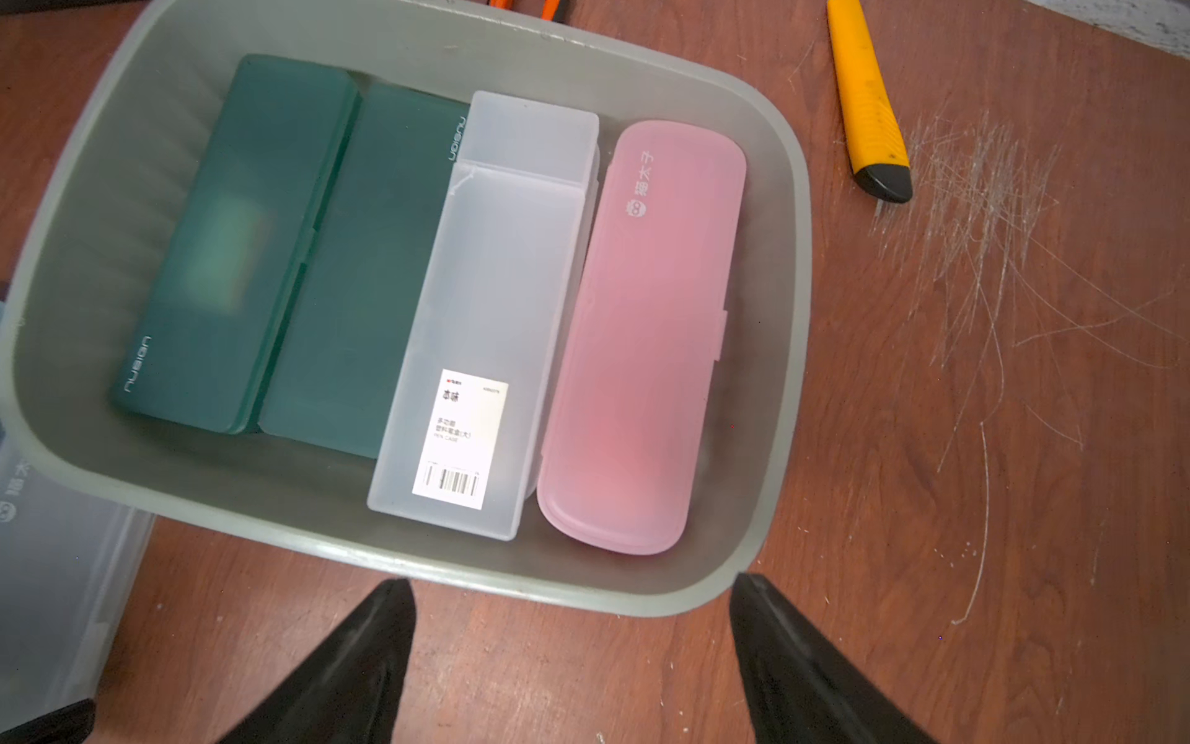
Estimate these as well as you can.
How far is the shallow grey-green plastic storage box from me, looking through this camera? No need to be exact. Answer: The z-distance from the camera to the shallow grey-green plastic storage box is 199mm.
Planning a pinch grasp on the pink case: how wide is it? No need to be exact. Answer: The pink case is approximately 77mm in width.
Please report the distance between the lens and the pink case. No need to be exact. Answer: The pink case is at a depth of 219mm.
Estimate the real-world distance between the shallow grey-green plastic storage box at pixel (270, 489) and the pink case at pixel (651, 316). No need to be exact. Answer: Measured in 3D, the distance from the shallow grey-green plastic storage box at pixel (270, 489) to the pink case at pixel (651, 316) is 202mm.
